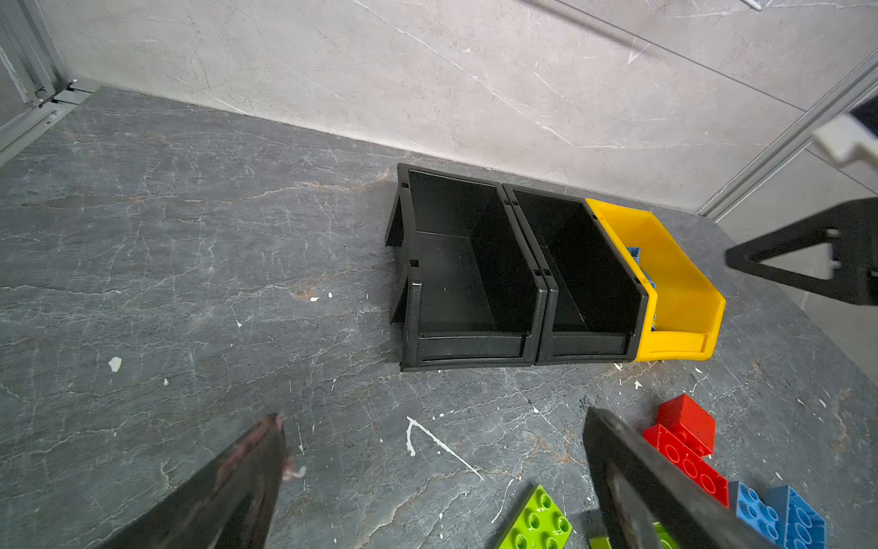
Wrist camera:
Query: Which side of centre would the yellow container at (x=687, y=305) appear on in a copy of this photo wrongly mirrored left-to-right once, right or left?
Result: left
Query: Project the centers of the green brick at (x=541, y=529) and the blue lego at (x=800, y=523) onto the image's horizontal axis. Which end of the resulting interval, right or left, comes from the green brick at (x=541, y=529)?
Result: left
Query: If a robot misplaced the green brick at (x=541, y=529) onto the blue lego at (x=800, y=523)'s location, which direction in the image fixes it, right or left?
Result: left
